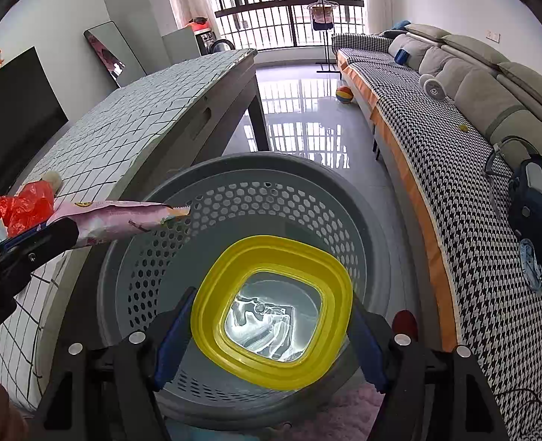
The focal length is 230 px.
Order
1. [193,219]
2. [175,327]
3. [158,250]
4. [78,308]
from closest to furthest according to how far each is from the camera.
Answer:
[175,327]
[78,308]
[158,250]
[193,219]

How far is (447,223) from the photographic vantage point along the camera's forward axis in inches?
18.27

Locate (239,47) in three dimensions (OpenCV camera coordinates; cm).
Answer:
(-50.8, -291.3, 304.0)

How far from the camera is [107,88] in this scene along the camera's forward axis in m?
1.522

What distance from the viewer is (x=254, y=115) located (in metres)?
0.914

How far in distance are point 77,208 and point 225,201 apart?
0.195 meters

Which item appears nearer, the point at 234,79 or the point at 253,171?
the point at 253,171

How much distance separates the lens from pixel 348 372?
107mm

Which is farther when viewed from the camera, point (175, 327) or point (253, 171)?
point (253, 171)

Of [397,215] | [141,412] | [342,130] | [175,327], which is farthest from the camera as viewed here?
[342,130]

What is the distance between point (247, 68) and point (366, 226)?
0.724m

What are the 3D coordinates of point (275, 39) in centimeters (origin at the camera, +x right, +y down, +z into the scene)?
(7.2, -295.8, 290.3)

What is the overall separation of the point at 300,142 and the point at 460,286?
4.539 feet

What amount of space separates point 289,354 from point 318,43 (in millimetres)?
4066

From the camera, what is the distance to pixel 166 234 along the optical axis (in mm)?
268

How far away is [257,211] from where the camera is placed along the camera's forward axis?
1.011ft

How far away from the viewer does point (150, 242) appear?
0.810ft

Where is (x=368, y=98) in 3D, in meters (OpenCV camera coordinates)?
(0.547, -0.697, 1.084)

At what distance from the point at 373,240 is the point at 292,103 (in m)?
2.188

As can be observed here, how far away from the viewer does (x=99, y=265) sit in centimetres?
18.8

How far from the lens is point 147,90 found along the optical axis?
0.557m

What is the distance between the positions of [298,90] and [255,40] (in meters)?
1.783

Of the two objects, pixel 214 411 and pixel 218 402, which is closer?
pixel 214 411
